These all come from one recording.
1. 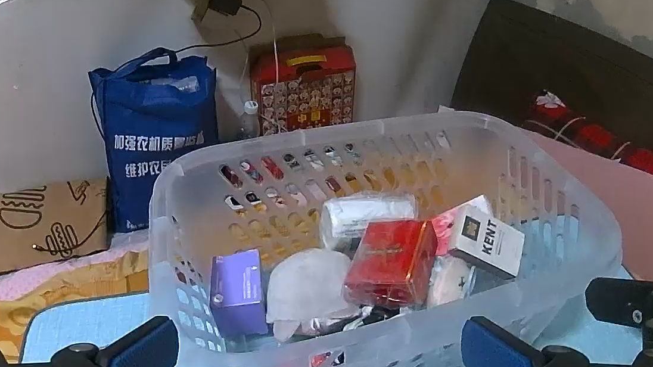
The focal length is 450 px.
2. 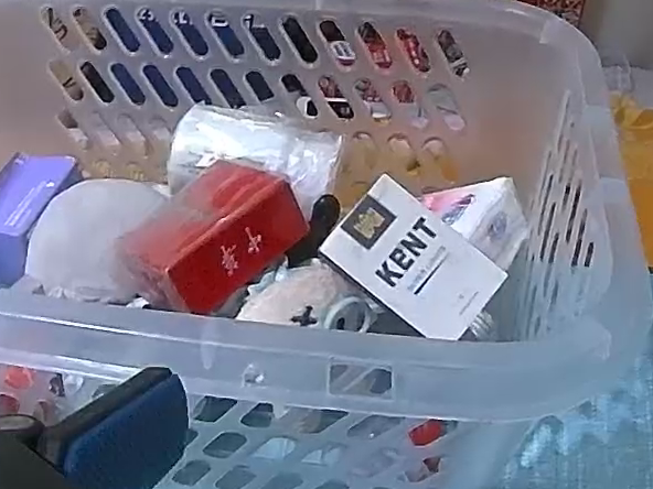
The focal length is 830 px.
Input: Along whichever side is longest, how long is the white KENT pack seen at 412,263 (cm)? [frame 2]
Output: 5.5
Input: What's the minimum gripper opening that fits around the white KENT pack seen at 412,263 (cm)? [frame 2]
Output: 3.5
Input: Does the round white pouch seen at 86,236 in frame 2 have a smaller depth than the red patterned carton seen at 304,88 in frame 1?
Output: yes
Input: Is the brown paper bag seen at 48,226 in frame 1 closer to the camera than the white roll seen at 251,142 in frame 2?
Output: no
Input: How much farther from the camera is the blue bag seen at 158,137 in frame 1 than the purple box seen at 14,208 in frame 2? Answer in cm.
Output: 49.9
